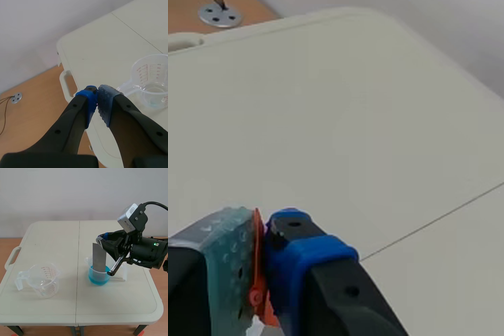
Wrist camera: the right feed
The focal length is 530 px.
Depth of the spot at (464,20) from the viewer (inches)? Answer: Relative to the camera, the spot at (464,20) sits at a depth of 27.1 inches.
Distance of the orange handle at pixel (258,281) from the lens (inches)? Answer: The depth of the orange handle at pixel (258,281) is 4.8 inches.
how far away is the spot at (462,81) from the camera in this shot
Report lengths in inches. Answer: Judging by eye, the spot at (462,81) is 20.5 inches from the camera.
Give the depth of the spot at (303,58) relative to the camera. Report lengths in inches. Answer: Looking through the camera, the spot at (303,58) is about 19.4 inches away.
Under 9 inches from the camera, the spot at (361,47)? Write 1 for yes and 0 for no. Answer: 0
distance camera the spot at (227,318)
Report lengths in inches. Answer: The spot at (227,318) appears at a camera distance of 4.3 inches.
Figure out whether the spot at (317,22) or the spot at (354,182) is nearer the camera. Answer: Of the two, the spot at (354,182) and the spot at (317,22), the one nearest the camera is the spot at (354,182).
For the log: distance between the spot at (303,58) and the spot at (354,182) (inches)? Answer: Measured in 3D, the distance from the spot at (303,58) to the spot at (354,182) is 6.2 inches.
